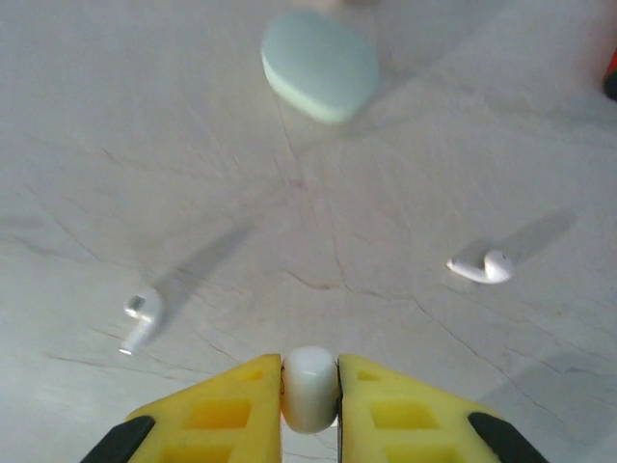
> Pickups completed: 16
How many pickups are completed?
16 pickups
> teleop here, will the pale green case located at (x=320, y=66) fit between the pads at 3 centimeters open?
Nope
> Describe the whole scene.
Two white earbuds lie apart on a greyish surface with thin reddish-brown veins, and a rounded pale green object sits near the top. At the bottom, yellow gripper fingers hold a smooth white object. Part of something red and black shows at the right edge.
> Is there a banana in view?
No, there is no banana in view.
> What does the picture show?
A yellow gripper holds a small white object above a pale veined surface with two white earbuds and a rounded pale green object on it.
